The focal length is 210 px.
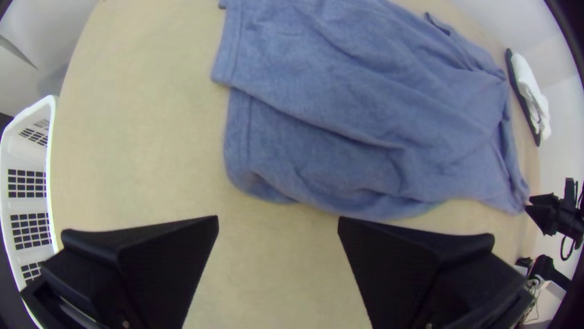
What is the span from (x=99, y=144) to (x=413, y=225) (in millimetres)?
369

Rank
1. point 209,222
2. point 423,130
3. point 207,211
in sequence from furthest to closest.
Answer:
point 423,130, point 207,211, point 209,222

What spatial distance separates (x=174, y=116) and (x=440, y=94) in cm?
32.7

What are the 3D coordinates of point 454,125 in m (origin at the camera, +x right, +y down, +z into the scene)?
(0.245, -0.060, 0.207)

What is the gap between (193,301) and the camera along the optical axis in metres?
0.172

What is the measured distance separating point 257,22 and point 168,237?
235 mm

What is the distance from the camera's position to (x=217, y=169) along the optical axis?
0.184 metres

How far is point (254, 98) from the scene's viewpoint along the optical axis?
0.191 metres

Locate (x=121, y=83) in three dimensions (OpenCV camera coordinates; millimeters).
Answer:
(-183, -100, 182)

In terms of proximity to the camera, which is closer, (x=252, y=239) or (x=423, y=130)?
(x=252, y=239)

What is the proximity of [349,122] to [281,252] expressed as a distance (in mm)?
140

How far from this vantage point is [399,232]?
0.064 meters

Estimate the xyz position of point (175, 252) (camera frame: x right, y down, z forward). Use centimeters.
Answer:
(-3.7, 3.0, 6.5)

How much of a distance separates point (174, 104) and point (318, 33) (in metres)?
0.176

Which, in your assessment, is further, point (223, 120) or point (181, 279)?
point (223, 120)

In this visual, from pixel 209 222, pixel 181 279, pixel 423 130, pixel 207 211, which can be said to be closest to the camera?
pixel 181 279

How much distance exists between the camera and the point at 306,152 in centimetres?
19.0

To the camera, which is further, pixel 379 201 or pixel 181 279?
pixel 379 201

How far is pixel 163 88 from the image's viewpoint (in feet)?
0.608

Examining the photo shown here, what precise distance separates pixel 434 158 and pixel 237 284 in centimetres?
26.0

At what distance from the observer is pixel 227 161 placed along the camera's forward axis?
18.5 cm

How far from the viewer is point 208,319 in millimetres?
172

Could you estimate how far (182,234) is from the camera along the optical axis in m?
0.071
